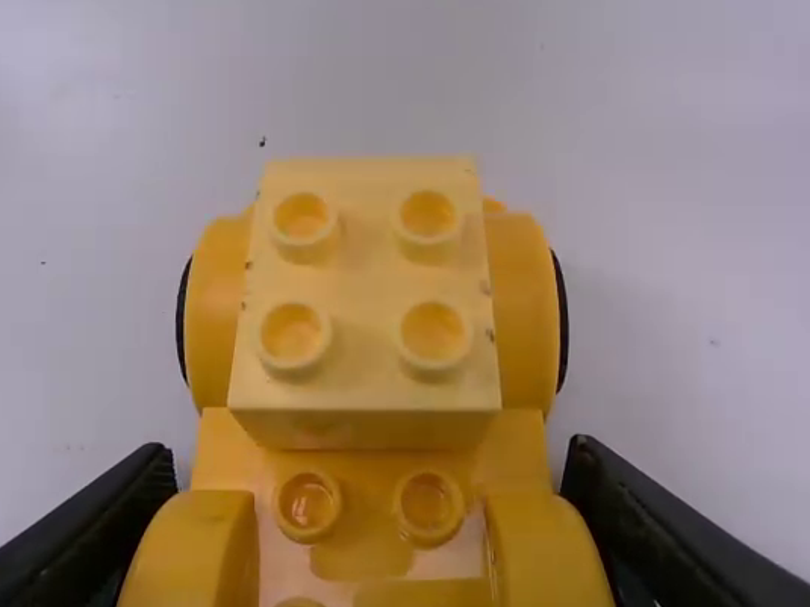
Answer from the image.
1. Check the distance from my fingertips to the pale block @ [362, 280].
3.7 cm
